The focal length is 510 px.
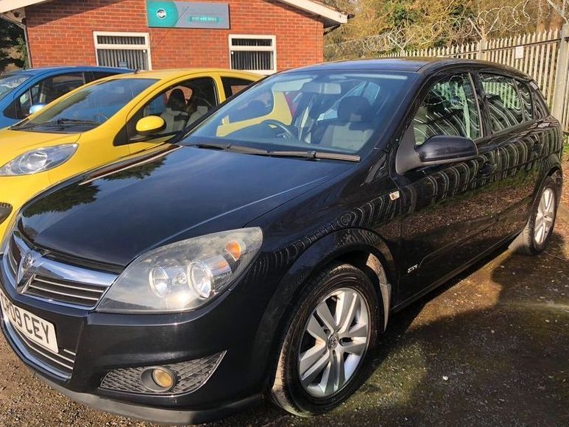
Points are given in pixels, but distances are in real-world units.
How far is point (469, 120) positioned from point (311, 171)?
4.88 feet

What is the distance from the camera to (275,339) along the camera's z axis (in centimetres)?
211

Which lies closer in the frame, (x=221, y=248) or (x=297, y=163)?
(x=221, y=248)

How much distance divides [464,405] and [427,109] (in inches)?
66.0

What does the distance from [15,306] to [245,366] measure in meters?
1.03

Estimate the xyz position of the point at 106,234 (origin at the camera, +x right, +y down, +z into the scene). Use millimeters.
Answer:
(-736, 87, 2123)

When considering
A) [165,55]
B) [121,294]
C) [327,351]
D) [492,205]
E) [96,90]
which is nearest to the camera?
[121,294]

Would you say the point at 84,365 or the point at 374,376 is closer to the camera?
the point at 84,365

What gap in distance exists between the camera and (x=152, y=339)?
1.91m

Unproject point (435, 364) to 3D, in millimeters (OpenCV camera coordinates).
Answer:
(852, 854, 2904)

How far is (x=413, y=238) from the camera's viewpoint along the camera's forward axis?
282cm

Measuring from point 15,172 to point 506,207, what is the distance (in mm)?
3654

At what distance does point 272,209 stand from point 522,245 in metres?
3.04

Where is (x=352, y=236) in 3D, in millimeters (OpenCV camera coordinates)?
(316, 108, 2401)

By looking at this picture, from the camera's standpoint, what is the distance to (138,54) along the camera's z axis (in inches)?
538

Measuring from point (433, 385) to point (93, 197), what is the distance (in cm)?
200

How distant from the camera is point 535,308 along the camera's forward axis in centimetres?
361

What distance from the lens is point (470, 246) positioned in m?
3.43

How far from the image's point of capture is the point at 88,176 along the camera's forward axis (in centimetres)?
294

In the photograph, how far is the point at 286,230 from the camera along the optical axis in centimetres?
217

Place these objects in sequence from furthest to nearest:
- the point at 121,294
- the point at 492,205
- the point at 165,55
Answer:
the point at 165,55 > the point at 492,205 > the point at 121,294

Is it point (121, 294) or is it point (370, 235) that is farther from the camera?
point (370, 235)

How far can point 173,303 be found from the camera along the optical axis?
1.93m
